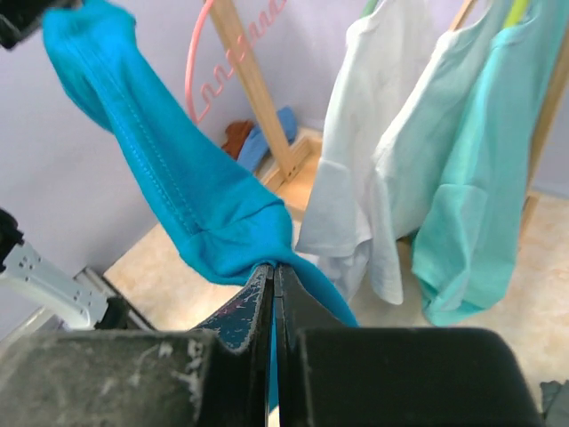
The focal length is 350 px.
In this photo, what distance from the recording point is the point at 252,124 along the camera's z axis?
43.20 inches

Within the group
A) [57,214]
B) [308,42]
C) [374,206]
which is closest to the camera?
[374,206]

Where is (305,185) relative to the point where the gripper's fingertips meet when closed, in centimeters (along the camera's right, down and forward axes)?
(5.9, -10.2, 77.3)

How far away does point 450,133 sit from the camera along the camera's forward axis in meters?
0.44

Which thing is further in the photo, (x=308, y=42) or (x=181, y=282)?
(x=308, y=42)

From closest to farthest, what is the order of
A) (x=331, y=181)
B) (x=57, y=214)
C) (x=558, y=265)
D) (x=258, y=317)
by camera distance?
1. (x=258, y=317)
2. (x=331, y=181)
3. (x=558, y=265)
4. (x=57, y=214)

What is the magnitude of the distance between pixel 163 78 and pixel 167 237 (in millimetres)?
414

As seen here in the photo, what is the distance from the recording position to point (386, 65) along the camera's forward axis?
451 millimetres

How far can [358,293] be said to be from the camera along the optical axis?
69.3cm

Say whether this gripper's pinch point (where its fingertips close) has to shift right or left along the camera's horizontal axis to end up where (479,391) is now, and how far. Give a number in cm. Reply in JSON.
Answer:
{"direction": "right", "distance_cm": 2.1}

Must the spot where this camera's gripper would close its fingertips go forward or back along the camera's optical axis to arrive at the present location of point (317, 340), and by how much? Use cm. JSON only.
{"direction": "back", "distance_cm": 11.4}

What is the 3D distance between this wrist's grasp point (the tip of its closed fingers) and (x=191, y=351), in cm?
11.7

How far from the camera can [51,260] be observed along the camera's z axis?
2.805 ft

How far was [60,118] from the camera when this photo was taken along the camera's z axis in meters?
0.75

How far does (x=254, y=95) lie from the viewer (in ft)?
2.42

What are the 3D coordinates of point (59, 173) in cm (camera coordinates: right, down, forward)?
(-51.8, -9.8, 79.3)

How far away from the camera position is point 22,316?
0.85 metres

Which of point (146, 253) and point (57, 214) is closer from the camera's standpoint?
point (57, 214)

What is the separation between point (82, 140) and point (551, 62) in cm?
87.3

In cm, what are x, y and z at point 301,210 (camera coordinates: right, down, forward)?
(4.0, -1.4, 80.9)

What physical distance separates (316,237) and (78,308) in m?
0.43

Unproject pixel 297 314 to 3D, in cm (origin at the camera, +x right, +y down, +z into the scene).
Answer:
(0.3, 2.4, 8.5)

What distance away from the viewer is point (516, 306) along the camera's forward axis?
60.0 centimetres

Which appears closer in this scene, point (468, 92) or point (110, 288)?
point (468, 92)

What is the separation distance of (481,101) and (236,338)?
31.1cm

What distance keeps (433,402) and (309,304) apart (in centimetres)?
6.3

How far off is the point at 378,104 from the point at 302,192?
486 millimetres
